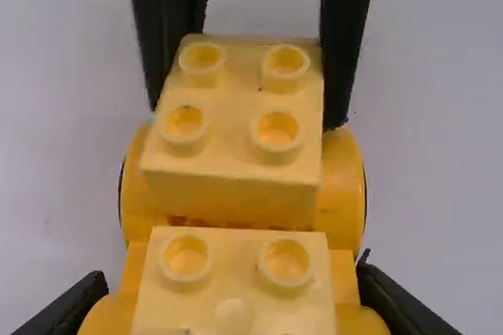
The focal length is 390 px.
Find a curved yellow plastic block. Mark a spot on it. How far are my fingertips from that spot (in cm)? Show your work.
Where the fingertips would meet: at (231, 289), depth ≈ 9.5 cm
Curved yellow plastic block: at (234, 306), depth ≈ 6.3 cm
Ahead = object depth - fingertip depth = 6.3 - 9.5 = -3.2 cm
Right of the fingertips ≈ 0.0 cm
Down from the fingertips ≈ -0.9 cm
Total distance = sqrt(ahead^2 + right^2 + down^2) = sqrt((-3.2)^2 + 0.0^2 + (-0.9)^2) = 3.3 cm
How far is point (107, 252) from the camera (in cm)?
11.0
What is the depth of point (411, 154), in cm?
13.1
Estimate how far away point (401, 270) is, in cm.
10.5
